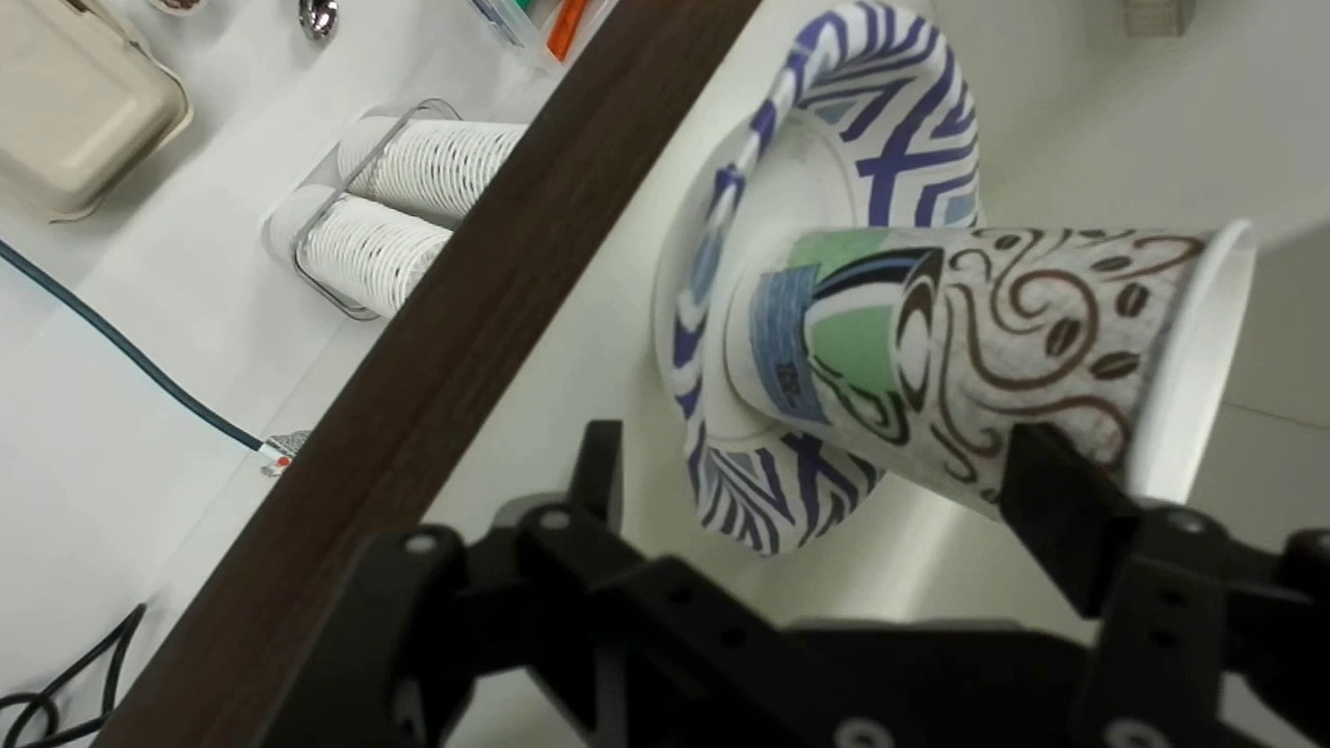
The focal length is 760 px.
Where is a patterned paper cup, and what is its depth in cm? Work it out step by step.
Position in the image: (921, 339)
Opposite edges: (729, 373), (1230, 365)
Span in pixels = sqrt((1230 - 729)^2 + (373 - 365)^2) = 501 px
Real span ≈ 13.0 cm
Distance = focal length * real span / span in pixels = 760 * 13.0 / 501 = 19.7 cm
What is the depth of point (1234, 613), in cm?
10.9
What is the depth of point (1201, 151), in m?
0.259
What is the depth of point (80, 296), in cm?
65.1
